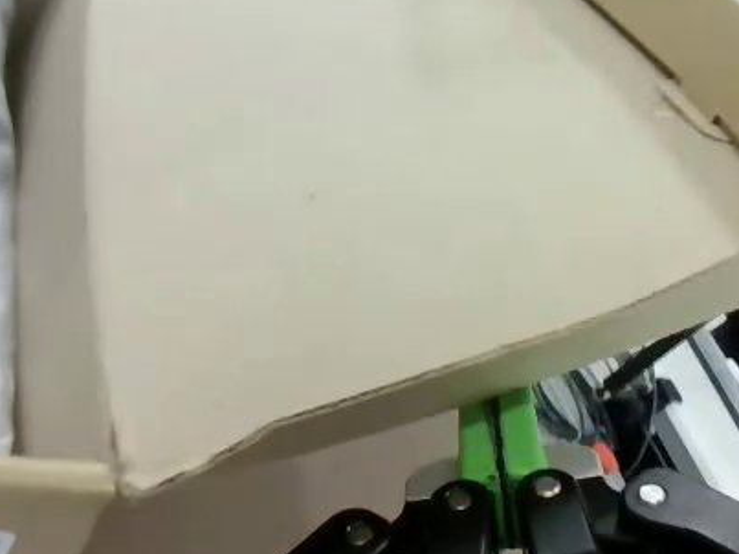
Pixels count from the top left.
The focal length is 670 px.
Estimate the true distance between pixel (283,52) and pixel (312,11). Use cm. Answer: 3.1 cm.
What distance is pixel (312,11) from the camera at, in cm? Answer: 24.4 cm.
depth of pixel (189,371)
Use cm. Answer: 14.5 cm.
Estimate the distance between the camera and pixel (283,52). Use cm. Answer: 22.5 cm.
If I'm looking through this camera, how far away is pixel (560,265), in cm? Answer: 16.3 cm.
From the camera, how far is pixel (112,8), in cm? Answer: 24.0 cm.
